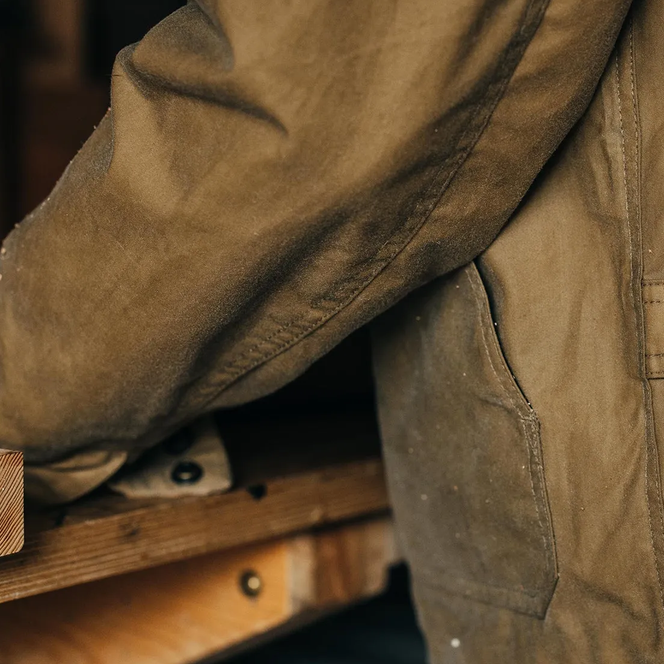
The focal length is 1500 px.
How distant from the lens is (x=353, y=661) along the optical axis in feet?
4.57

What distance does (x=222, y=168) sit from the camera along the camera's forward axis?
675mm

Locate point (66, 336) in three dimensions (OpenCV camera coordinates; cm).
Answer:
(-13, 0, 76)

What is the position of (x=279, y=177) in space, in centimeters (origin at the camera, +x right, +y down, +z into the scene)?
(-2, -7, 67)

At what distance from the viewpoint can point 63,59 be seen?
2437 mm

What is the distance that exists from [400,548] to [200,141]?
1.41 feet

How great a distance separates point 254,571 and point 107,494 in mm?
142

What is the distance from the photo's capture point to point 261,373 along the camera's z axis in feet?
2.57

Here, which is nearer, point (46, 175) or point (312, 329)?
point (312, 329)

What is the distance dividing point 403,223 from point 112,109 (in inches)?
5.9

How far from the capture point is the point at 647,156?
2.30 feet

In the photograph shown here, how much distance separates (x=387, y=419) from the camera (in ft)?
2.81

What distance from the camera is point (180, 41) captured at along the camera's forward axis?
69 cm

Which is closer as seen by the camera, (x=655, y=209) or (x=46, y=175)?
(x=655, y=209)

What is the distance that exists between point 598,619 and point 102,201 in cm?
32

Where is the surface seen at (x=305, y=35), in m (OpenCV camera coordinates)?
(-0.01, -0.13, 0.64)

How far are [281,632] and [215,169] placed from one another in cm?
43

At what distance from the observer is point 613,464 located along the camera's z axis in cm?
73

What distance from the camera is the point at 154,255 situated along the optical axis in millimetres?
709

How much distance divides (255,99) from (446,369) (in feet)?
0.65
